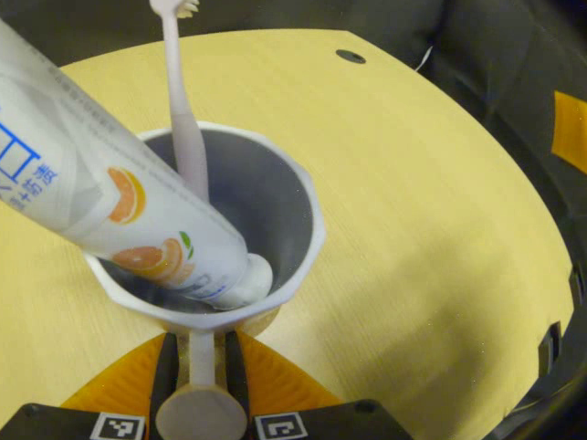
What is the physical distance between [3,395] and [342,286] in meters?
0.280

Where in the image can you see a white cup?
[295,196]

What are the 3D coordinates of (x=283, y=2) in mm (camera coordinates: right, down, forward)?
(30, -457, 410)

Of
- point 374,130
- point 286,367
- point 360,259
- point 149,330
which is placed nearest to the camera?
point 286,367

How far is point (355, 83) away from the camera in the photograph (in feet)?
1.258

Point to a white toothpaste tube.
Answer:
[18, 145]

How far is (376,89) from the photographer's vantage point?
392 mm

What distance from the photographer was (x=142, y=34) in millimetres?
343

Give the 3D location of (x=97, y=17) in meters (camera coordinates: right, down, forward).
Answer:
(-0.255, -0.358, 0.264)

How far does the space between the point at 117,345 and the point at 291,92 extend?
0.342m

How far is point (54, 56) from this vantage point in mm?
275

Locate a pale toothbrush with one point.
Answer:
(179,81)

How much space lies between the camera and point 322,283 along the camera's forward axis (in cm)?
21.3

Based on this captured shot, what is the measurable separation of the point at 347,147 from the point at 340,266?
0.146m

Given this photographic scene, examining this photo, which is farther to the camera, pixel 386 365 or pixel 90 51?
pixel 90 51

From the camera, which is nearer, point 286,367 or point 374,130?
point 286,367

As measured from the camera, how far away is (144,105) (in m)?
0.263

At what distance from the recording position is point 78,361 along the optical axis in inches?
5.19

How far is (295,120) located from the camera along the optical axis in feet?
0.982

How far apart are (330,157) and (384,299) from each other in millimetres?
156
